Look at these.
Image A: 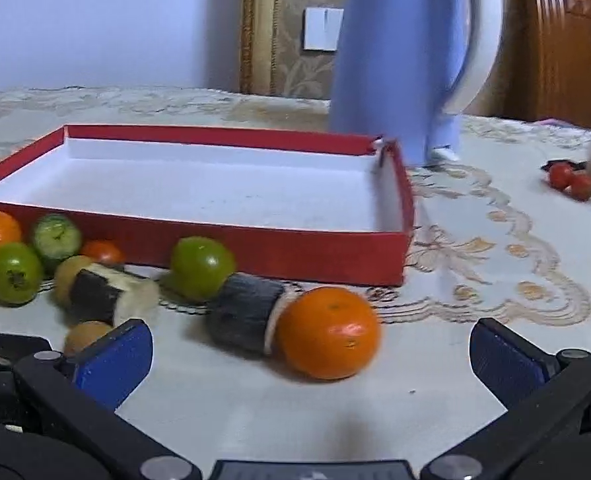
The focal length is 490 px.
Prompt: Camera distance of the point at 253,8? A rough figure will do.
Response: Around 82 centimeters

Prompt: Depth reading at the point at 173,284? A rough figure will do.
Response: Around 26 centimeters

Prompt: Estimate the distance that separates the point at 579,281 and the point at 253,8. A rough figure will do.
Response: Around 75 centimeters

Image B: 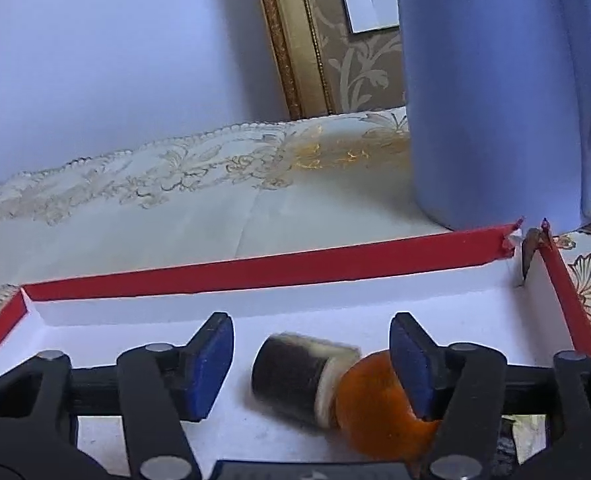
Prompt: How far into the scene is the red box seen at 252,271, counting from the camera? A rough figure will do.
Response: Around 25 centimeters

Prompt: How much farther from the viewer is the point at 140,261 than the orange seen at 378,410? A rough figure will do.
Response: Around 19 centimeters

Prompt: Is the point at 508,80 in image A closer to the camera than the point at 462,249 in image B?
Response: No

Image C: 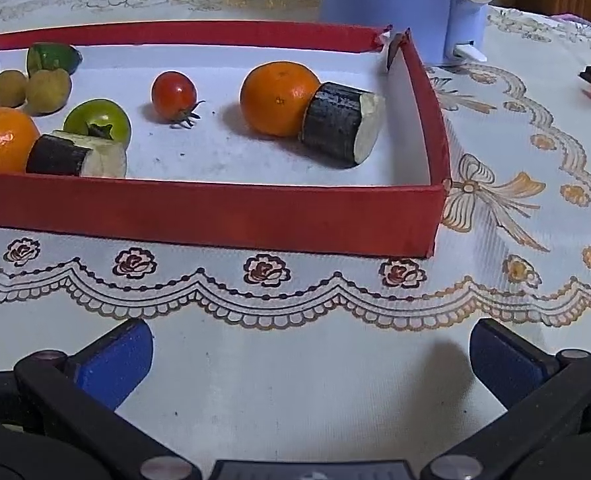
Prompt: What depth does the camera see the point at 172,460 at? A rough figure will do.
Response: Around 6 centimeters

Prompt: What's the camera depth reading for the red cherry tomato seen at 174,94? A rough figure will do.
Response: Around 24 centimeters

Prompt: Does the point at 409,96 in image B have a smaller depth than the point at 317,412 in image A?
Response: No

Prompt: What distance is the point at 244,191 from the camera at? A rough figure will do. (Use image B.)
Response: Around 40 centimeters

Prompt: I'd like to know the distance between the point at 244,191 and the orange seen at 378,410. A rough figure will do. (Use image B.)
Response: Around 27 centimeters

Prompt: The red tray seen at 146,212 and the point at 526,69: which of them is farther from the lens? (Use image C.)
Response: The point at 526,69

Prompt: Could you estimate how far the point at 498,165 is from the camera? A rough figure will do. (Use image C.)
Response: Around 23 centimeters

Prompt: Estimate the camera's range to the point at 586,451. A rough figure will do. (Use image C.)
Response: Around 5 centimeters

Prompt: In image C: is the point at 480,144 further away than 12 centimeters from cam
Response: Yes

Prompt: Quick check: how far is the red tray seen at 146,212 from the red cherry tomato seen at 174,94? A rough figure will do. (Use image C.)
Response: Around 10 centimeters

